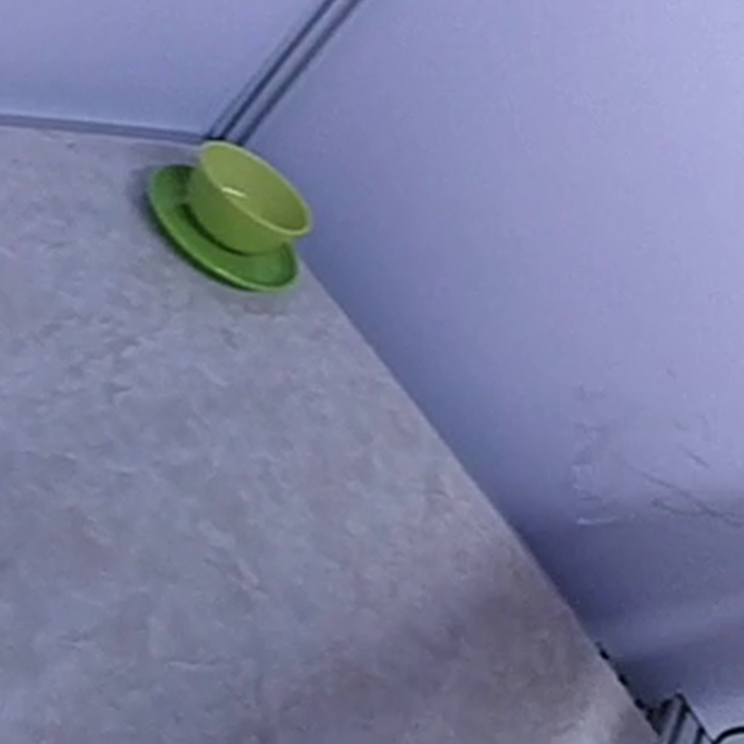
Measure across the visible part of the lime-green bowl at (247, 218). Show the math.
Actual size ≈ 9.9 cm
Edges: (193, 169), (295, 237)
Apparent size = √((295 − 193)² + (237 − 169)²) = 123 px
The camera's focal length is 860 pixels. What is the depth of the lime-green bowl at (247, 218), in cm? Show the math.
Depth = focal length × actual size / apparent size = 860 × 9.9 / 123 = 69.2 cm
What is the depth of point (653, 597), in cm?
73.3
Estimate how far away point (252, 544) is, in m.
0.505
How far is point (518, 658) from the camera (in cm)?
60.2
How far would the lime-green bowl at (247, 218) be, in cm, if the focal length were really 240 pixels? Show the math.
Depth = focal length × actual size / apparent size = 240 × 9.9 / 123 = 19.3 cm
